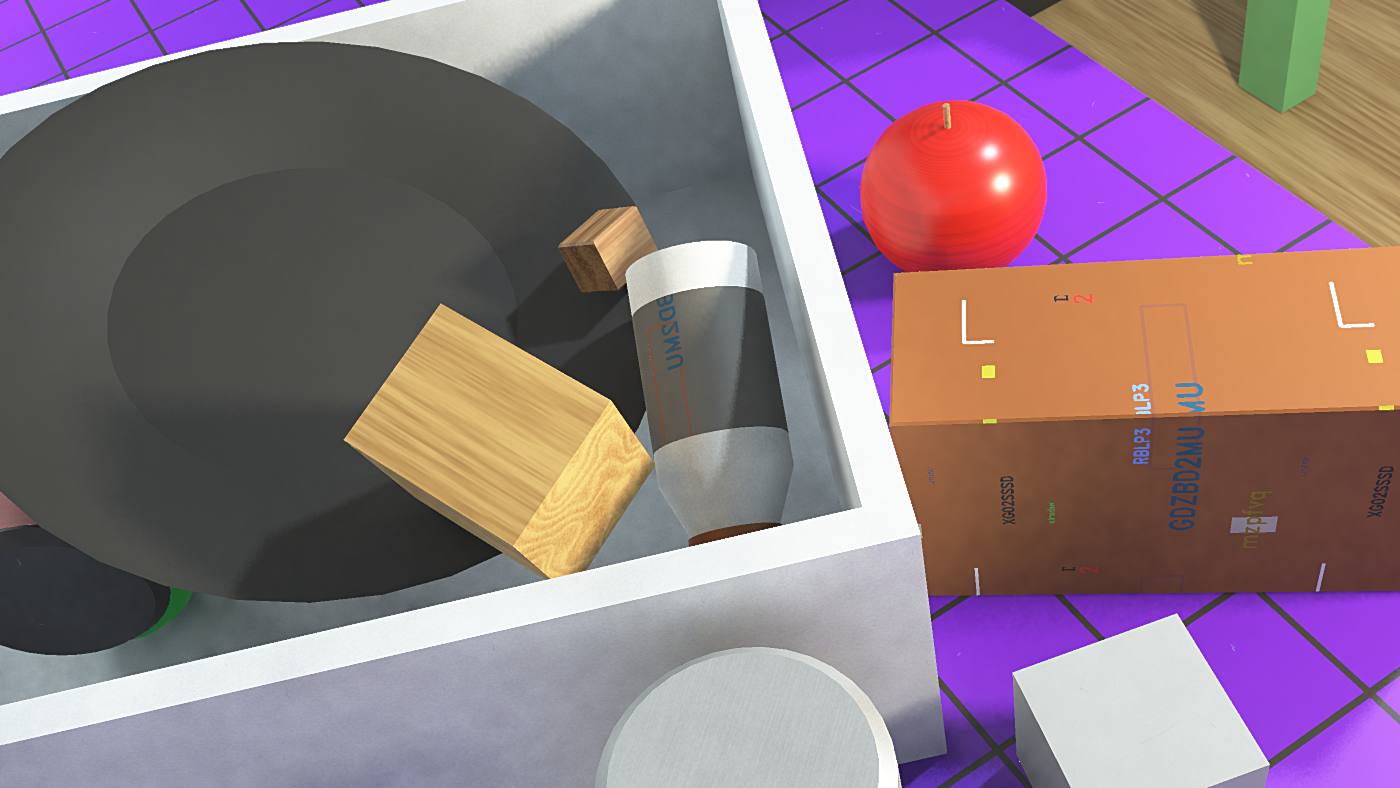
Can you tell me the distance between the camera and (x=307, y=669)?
39.1 centimetres

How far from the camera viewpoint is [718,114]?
0.64 metres

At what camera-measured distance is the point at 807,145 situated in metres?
0.67

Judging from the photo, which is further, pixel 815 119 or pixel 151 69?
pixel 815 119

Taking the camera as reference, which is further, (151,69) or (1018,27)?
(1018,27)

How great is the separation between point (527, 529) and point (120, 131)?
24.0cm

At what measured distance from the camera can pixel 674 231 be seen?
0.65 meters

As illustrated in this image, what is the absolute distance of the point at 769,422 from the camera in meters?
0.46

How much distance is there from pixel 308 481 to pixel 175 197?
0.411ft

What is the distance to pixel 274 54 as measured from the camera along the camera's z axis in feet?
1.82

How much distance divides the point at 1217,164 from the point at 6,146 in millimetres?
486

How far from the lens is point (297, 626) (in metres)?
0.55

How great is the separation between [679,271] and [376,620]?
14.4cm

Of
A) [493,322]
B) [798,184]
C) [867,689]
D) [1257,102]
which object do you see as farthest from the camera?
[1257,102]

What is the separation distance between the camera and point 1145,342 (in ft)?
1.46

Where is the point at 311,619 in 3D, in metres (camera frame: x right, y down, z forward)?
(-0.141, 0.082, 0.548)

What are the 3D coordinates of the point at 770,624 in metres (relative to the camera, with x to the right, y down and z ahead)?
(0.019, 0.062, 0.404)
